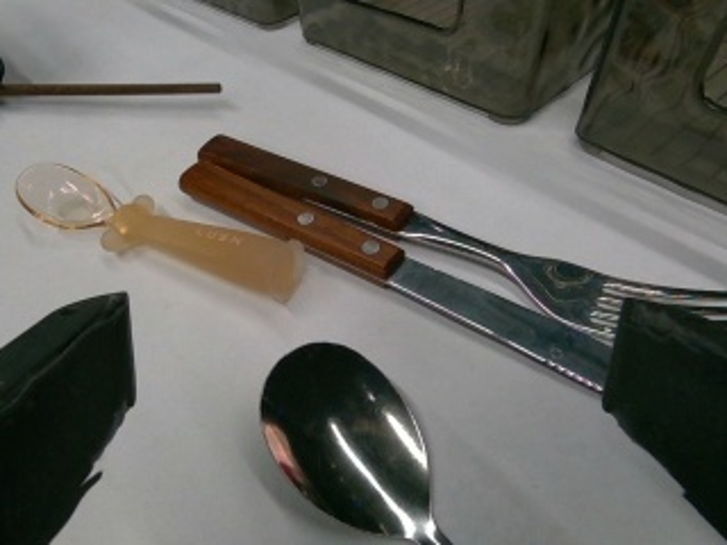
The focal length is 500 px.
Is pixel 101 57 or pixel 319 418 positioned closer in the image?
pixel 319 418

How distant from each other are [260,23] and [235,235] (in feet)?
0.653

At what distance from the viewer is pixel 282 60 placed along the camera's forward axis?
10.73 inches

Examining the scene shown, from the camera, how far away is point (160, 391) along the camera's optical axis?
143 mm

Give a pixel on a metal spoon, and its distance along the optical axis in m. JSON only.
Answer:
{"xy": [348, 439], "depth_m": 0.118}

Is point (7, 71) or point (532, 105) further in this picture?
point (7, 71)

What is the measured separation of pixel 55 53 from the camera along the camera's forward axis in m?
0.308

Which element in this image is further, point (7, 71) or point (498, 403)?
point (7, 71)

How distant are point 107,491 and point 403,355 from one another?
0.291 feet

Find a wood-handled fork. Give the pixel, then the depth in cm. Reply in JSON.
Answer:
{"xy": [566, 282], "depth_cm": 15.8}

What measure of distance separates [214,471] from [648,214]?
0.531 ft

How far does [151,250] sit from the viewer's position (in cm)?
18.2

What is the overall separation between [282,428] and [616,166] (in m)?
0.158

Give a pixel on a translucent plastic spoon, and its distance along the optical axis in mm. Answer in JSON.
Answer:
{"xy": [203, 241], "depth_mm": 167}

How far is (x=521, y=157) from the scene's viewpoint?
20.1cm

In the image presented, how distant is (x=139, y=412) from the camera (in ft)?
0.455

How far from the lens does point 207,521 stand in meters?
0.119

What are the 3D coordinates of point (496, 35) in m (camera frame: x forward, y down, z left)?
(0.199, -0.093, -0.052)

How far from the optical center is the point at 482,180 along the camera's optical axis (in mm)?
194

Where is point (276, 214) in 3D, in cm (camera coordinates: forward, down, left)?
(17.6, -2.1, 3.2)
